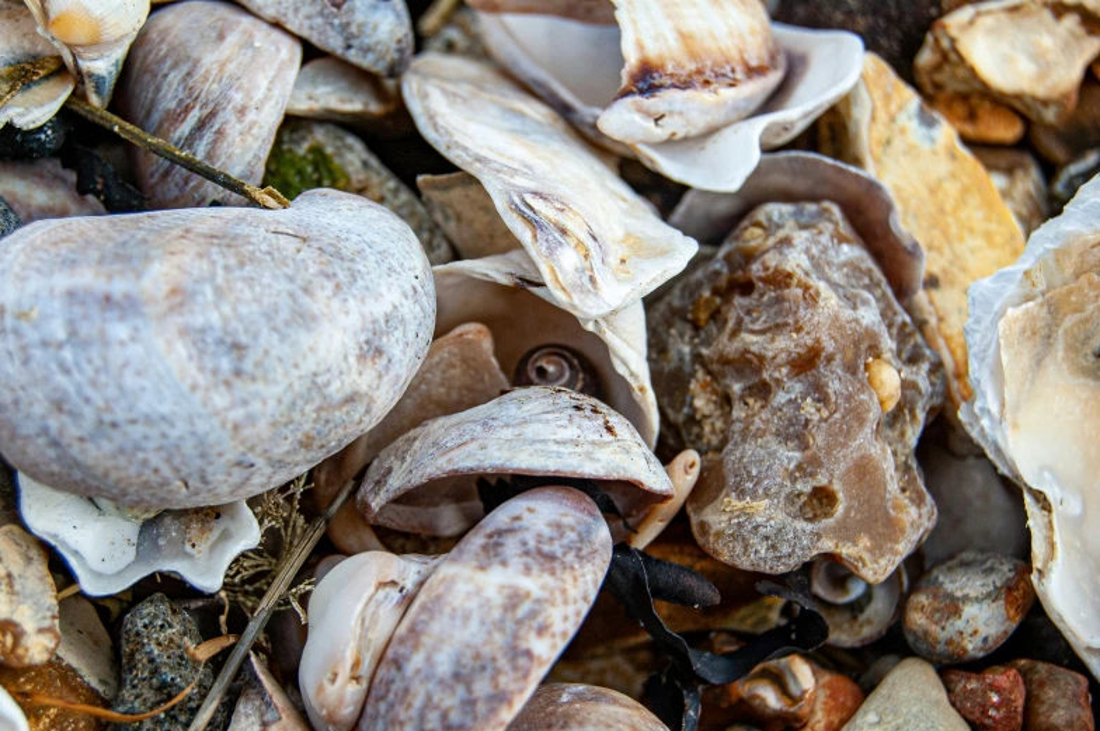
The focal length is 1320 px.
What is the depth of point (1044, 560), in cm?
12.7
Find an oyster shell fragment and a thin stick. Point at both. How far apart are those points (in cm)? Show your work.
Oyster shell fragment: pixel (545, 185), depth ≈ 12.6 cm
Thin stick: pixel (268, 606), depth ≈ 12.2 cm
Gap in the image plane ≈ 4.7 cm
Depth gap = 12.6 - 12.2 = 0.4 cm
Total distance = √(gap in the image plane² + depth gap²) = √(4.7² + 0.4²) = 4.7 cm
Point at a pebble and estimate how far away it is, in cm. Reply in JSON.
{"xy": [967, 606], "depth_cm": 13.1}
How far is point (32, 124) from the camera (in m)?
0.123
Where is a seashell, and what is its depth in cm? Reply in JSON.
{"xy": [691, 155], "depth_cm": 14.1}
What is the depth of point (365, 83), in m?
0.142
